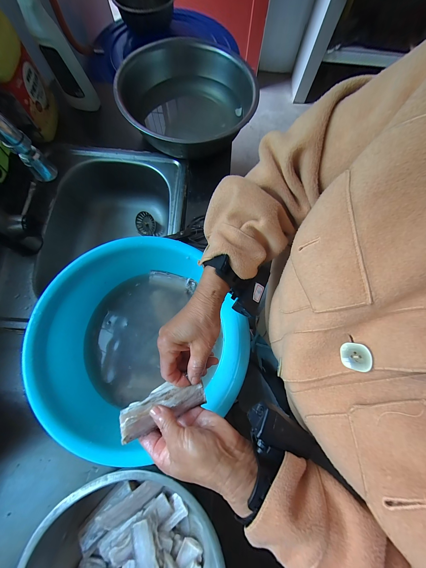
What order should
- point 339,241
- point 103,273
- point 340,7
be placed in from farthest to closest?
point 340,7
point 103,273
point 339,241

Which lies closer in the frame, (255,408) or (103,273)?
(255,408)

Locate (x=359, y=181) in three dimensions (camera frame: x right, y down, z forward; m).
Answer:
(0.113, -0.079, 0.160)

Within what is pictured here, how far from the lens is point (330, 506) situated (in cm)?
18.9

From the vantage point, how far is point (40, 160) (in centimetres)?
26.2

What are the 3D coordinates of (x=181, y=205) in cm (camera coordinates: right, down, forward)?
(-8.0, -19.7, 52.5)

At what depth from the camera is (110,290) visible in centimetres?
43.2

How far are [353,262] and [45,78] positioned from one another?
81.8 centimetres

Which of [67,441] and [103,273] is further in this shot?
[103,273]

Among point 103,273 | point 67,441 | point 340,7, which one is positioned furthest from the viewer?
point 340,7

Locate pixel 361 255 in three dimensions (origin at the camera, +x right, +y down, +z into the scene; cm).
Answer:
(11.0, -2.1, 15.4)

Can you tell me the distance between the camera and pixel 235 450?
212 mm

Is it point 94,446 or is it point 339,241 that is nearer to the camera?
point 339,241

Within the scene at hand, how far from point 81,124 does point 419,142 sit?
2.679 ft

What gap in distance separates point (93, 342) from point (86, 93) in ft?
2.147

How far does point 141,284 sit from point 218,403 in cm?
27.2

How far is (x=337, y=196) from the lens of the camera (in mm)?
173

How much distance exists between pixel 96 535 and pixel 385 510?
43.9 centimetres

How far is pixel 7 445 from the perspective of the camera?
16.27 inches

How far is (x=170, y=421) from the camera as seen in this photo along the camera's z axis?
0.760 ft

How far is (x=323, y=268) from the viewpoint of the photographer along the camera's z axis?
0.173m

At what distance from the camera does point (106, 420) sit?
345 mm

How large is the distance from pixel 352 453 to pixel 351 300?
0.118 metres
